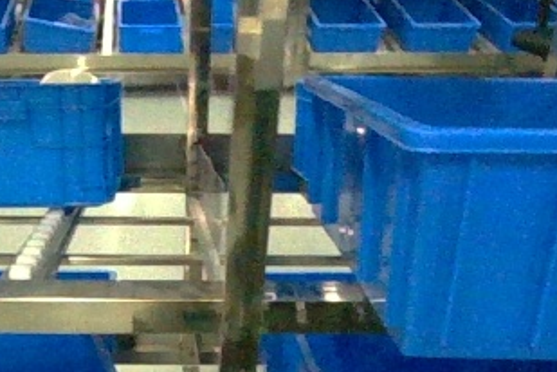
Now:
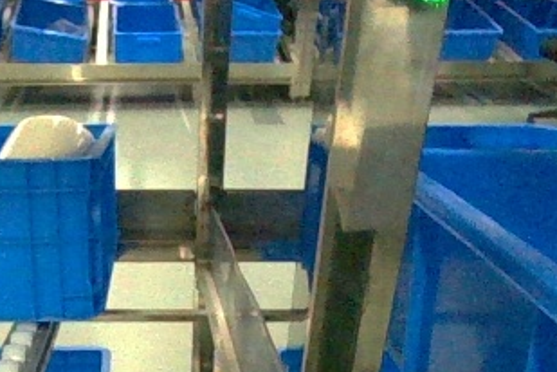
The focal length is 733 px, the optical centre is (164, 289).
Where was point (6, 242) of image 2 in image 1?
[43, 146]
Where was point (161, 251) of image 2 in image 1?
[157, 183]
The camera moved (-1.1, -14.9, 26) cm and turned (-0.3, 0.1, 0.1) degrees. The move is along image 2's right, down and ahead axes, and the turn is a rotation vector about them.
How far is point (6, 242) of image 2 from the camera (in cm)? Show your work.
Match in image 1: (43, 146)
Lens distortion: small
Corrected for the turn = (43, 146) rotated by (0.3, -0.1, -0.1) degrees = (41, 142)
Shift in y = 142 - 242 = -100 px
Pixels from centre = 142 - 289 = -147 px
Depth = (focal length * move down - pixels from centre * move ahead) / shift = (733 * (-14.9) - (-147) * 26) / (-100) = (-10921.7 - (-3822)) / (-100) = -7099.7 / (-100) = 71.0 cm
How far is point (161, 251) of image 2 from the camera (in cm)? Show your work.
Match in image 1: (157, 183)
Lens distortion: small
Corrected for the turn = (157, 183) rotated by (0.3, -0.1, -0.1) degrees = (156, 179)
Shift in y = 179 - 251 = -72 px
Pixels from centre = 179 - 289 = -110 px
Depth = (focal length * move down - pixels from centre * move ahead) / shift = (733 * (-14.9) - (-110) * 26) / (-72) = (-10921.7 - (-2860)) / (-72) = -8061.7 / (-72) = 112.0 cm
